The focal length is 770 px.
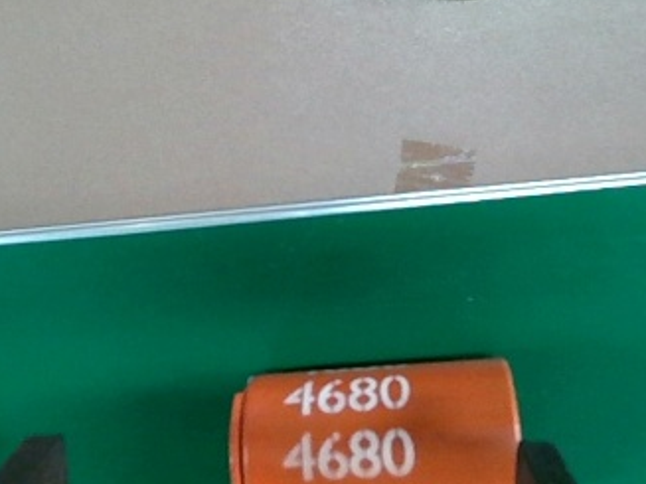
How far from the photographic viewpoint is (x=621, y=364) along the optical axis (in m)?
0.236

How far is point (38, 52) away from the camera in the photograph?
12.18 inches

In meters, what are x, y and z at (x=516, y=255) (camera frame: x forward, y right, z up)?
(0.234, 0.059, -0.004)

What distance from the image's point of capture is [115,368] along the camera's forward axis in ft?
0.835

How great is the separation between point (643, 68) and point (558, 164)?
0.161 ft

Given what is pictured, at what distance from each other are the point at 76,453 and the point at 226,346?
6.4 centimetres

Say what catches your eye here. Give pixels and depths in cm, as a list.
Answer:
- orange cylinder (376,445): 21.7 cm

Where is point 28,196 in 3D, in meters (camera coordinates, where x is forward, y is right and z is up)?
(0.321, -0.122, 0.019)

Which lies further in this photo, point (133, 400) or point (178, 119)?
point (178, 119)

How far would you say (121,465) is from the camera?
26.0 cm

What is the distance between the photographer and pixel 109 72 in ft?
1.010

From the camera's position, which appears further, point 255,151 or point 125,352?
point 255,151

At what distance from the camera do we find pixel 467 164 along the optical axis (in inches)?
11.79

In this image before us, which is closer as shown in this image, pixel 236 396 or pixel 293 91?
pixel 236 396

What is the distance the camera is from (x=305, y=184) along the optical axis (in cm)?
30.8

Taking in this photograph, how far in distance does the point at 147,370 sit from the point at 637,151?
0.199 meters

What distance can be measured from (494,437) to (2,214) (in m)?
0.222

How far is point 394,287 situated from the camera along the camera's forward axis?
9.44 inches
